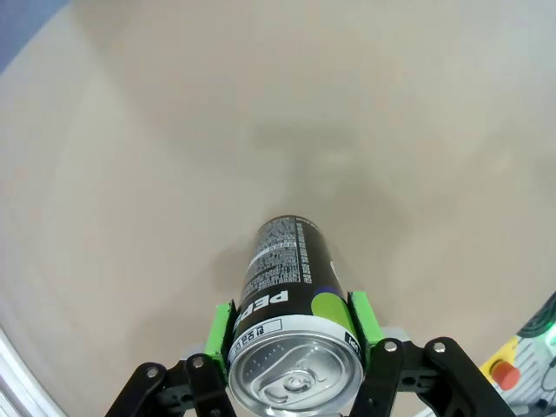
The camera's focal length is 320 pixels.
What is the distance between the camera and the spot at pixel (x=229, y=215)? 0.251 m
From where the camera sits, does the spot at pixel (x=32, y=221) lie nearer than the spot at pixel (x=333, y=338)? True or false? false
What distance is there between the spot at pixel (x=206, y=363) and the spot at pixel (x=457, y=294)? 0.252 m
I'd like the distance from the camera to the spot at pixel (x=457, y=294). 0.258 m
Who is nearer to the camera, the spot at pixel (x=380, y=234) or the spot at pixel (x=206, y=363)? the spot at pixel (x=206, y=363)
